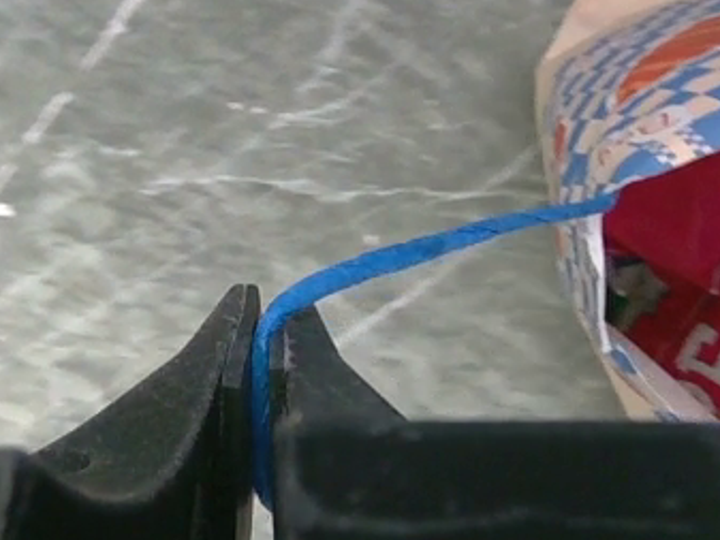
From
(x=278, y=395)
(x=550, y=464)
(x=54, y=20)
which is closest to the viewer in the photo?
(x=550, y=464)

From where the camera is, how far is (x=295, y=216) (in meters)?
0.412

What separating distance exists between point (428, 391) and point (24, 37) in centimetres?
26.2

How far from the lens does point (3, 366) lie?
1.280ft

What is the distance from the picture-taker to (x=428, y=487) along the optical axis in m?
0.034

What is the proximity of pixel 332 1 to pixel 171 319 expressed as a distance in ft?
0.574

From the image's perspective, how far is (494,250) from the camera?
0.431 metres

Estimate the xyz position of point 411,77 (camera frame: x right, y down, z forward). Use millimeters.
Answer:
(25, -97, 418)

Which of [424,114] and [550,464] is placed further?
[424,114]

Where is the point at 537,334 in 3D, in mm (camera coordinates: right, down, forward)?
(90, 32, 439)

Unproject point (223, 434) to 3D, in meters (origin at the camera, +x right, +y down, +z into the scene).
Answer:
(-0.014, 0.016, 0.083)

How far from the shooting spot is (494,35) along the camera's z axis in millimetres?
425

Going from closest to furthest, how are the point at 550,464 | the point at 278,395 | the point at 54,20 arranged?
1. the point at 550,464
2. the point at 278,395
3. the point at 54,20

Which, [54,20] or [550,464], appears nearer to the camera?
[550,464]

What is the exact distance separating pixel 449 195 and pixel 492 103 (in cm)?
5.2

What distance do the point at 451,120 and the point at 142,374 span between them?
198 mm

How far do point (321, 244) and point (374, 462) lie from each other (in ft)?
1.251

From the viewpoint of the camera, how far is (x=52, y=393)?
39.5 centimetres

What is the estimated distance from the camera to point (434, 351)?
43.0 cm

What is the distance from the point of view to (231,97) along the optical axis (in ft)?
1.319

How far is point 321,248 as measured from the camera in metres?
0.415

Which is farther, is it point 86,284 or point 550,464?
point 86,284

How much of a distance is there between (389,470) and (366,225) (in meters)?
0.386
